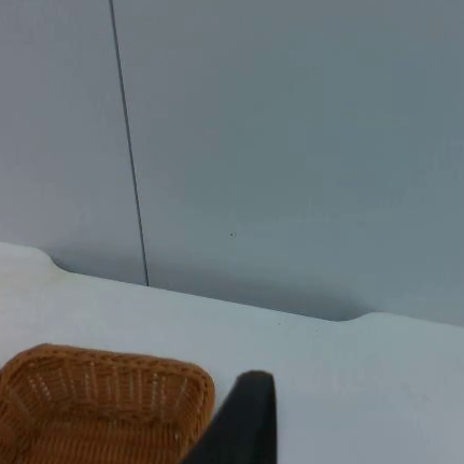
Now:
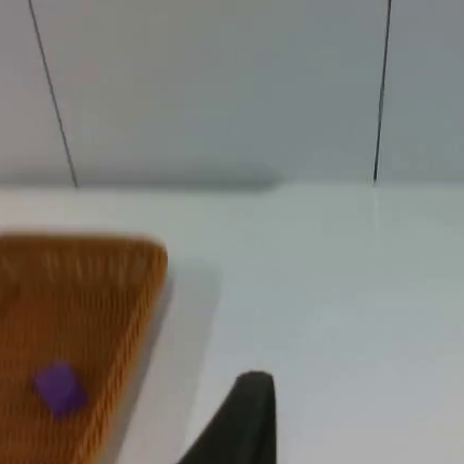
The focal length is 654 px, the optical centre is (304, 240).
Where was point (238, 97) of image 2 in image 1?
[333, 228]
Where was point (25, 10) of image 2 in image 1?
[119, 113]
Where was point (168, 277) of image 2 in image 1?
hidden
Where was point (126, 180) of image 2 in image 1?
[200, 282]
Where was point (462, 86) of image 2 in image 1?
out of view
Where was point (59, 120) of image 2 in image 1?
[140, 218]
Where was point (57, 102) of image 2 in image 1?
[140, 202]
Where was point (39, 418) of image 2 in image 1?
out of view
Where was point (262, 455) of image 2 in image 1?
on the gripper
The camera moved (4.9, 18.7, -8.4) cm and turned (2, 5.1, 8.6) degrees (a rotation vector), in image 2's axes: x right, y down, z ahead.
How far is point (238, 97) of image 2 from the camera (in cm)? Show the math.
In image 1: (333, 228)
Lens distortion: small
Without the rotation = (333, 228) rotated by (-2, -5.1, -8.6) degrees = (275, 251)
Parallax in y = 251 − 97 = 154 px
Pixels from centre = 251 − 240 = 11 px
Depth = (focal length × move down − pixels from centre × move ahead) ÷ parallax = (654 × 18.7 − 11 × (-8.4)) ÷ 154 = (12229.8 − (-92.4)) ÷ 154 = 12322.2 ÷ 154 = 80.0 cm
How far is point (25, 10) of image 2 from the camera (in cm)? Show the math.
In image 1: (119, 113)
Lens distortion: small
Without the rotation = (119, 113) rotated by (-2, -5.1, -8.6) degrees = (40, 167)
Parallax in y = 167 − 10 = 157 px
Pixels from centre = 167 − 240 = -73 px
Depth = (focal length × move down − pixels from centre × move ahead) ÷ parallax = (654 × 18.7 − (-73) × (-8.4)) ÷ 157 = (12229.8 − 613.2) ÷ 157 = 11616.6 ÷ 157 = 74.0 cm
